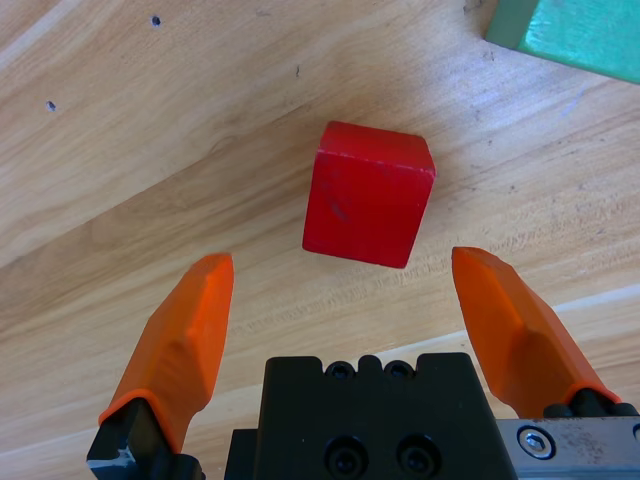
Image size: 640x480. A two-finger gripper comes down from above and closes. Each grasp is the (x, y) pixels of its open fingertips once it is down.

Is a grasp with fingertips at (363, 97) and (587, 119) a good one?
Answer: No

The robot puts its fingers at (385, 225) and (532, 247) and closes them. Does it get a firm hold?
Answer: No

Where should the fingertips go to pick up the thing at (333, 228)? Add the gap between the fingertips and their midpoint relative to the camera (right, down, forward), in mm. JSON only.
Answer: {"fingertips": [[292, 168], [442, 195]], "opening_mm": 63, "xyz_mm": [20, -25, 162]}

